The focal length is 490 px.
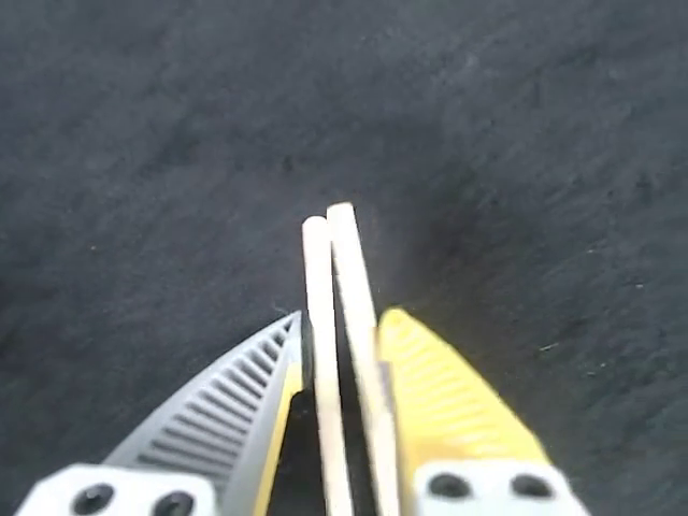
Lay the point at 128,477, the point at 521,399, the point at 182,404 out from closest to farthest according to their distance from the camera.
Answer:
the point at 128,477 < the point at 182,404 < the point at 521,399

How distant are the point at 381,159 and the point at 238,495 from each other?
0.233 ft

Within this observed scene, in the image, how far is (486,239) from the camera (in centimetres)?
11.2

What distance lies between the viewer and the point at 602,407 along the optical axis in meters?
0.13

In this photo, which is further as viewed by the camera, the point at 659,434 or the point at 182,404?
the point at 659,434

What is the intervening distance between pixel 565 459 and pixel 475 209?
0.254ft

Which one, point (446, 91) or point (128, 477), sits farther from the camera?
point (446, 91)

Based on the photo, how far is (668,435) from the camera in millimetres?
135

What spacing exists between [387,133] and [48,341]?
9.2cm

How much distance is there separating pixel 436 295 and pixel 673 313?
61mm

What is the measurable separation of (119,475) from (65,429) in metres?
0.06

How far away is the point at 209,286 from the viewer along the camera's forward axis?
0.11 meters

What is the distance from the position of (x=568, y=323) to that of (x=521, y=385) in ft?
0.06

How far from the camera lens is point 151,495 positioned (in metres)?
0.07

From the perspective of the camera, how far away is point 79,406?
0.389ft

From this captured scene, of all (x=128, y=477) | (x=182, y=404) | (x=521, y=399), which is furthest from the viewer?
(x=521, y=399)

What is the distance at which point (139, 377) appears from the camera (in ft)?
0.38

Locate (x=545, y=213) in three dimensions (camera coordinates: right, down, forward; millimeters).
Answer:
(49, -9, 112)

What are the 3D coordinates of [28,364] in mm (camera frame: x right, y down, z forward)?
(-72, 27, 116)

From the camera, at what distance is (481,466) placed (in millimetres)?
78

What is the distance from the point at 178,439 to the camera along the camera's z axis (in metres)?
0.09

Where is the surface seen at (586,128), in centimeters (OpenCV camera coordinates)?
(5.6, -2.7, 10.9)

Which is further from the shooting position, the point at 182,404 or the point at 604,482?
the point at 604,482
